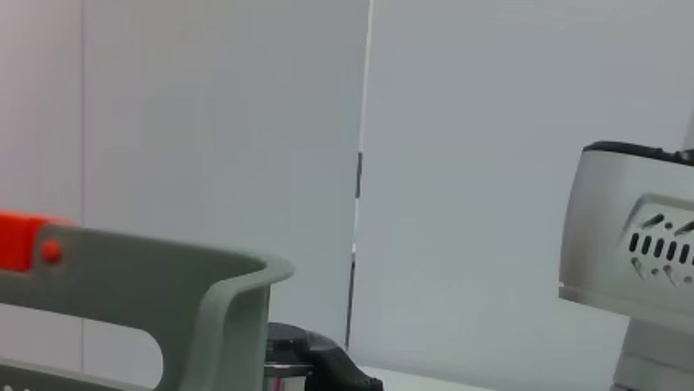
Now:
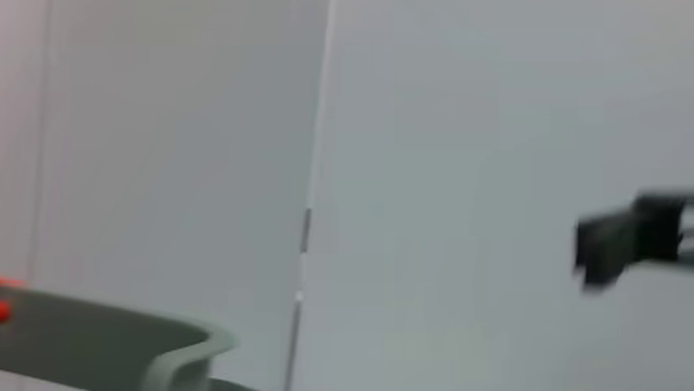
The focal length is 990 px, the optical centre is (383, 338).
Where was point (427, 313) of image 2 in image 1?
[488, 253]
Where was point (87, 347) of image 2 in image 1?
[141, 285]
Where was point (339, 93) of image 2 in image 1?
[389, 27]
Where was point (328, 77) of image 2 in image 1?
[377, 10]
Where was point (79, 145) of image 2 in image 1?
[125, 87]
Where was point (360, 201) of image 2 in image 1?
[415, 139]
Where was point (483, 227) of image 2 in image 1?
[543, 160]
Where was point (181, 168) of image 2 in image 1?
[230, 110]
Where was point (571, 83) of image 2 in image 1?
[633, 2]
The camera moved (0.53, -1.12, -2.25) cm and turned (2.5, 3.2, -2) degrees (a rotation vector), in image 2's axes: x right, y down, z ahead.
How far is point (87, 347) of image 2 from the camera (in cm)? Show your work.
Match in image 1: (141, 285)
Lens distortion: small
Without the rotation = (141, 285) rotated by (-2.5, -3.2, 2) degrees = (83, 318)
Disparity in y = 318 - 347 = -29 px
Pixels from centre = 318 - 338 = -20 px
Depth = (focal length * move down - pixels from centre * move ahead) / disparity = (990 * (-1.12) - (-20) * (-2.25)) / (-29) = (-1108.8 - 45) / (-29) = -1153.8 / (-29) = 39.8 cm
